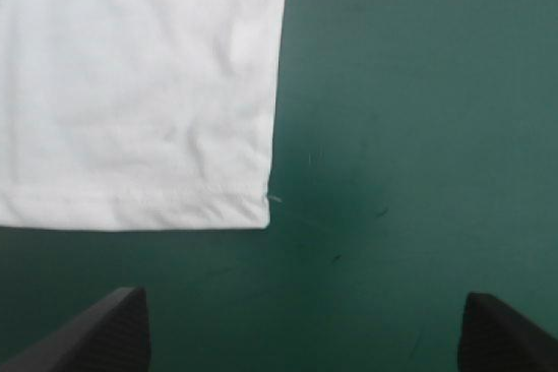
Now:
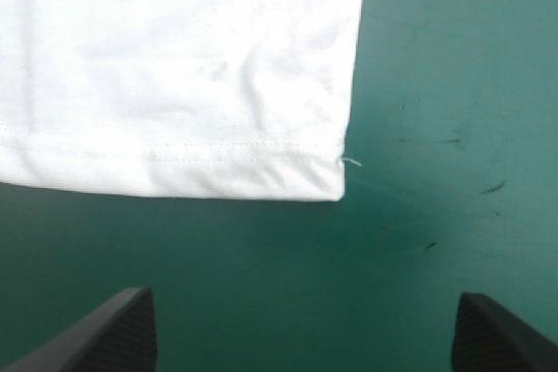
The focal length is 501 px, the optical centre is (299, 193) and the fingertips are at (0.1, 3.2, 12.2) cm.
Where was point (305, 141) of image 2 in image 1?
[238, 185]
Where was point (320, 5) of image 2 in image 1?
[246, 87]
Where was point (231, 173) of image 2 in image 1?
[180, 210]
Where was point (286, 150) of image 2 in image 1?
[223, 192]
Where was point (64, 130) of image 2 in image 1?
[43, 182]
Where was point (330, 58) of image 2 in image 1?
[255, 124]
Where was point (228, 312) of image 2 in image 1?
[183, 317]
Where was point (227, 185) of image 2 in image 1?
[177, 219]
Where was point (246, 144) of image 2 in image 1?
[192, 188]
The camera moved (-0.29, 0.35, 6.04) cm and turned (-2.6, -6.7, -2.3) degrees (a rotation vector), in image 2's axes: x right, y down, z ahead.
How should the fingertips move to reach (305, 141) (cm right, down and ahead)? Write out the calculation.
In image 1: (238, 185)
Lens distortion: small
With the camera's turn undone = (238, 185) rotated by (2.6, 6.7, 2.3) degrees = (298, 161)
Shift in y = 161 - 141 = 20 px
Pixels from centre = 161 - 193 = -32 px
Depth = (focal length · move down - pixels from centre · move ahead) / shift = (501 · 0.35 - (-32) · 6.04) / 20 = (175.35 - (-193.28)) / 20 = 368.63 / 20 = 18.4 cm
Right of the camera = (x - centre x) · depth / focal length = (305 - 299) · 18.4 / 501 = 0.2 cm
Down from the camera = (y - centre y) · depth / focal length = (141 - 193) · 18.4 / 501 = -1.9 cm
From the fingertips = (right, down, depth) - fingertips = (0.2, -1.9, 18.4) - (0.1, 3.2, 12.2) = (0.1, -5.1, 6.2) cm
Would closing now pinch that exact spot? no
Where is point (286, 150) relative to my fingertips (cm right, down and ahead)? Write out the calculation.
In image 1: (223, 192)
Lens distortion: small
With the camera's turn undone = (223, 192) rotated by (2.6, 6.7, 2.3) degrees = (283, 168)
Shift in y = 168 - 150 = 18 px
Pixels from centre = 168 - 193 = -25 px
Depth = (focal length · move down - pixels from centre · move ahead) / shift = (501 · 0.35 - (-25) · 6.04) / 18 = (175.35 - (-151)) / 18 = 326.35 / 18 = 18.1 cm
Right of the camera = (x - centre x) · depth / focal length = (286 - 299) · 18.1 / 501 = -0.5 cm
Down from the camera = (y - centre y) · depth / focal length = (150 - 193) · 18.1 / 501 = -1.6 cm
From the fingertips = (right, down, depth) - fingertips = (-0.5, -1.6, 18.1) - (0.1, 3.2, 12.2) = (-0.6, -4.8, 5.9) cm
Would closing now pinch that exact spot? no
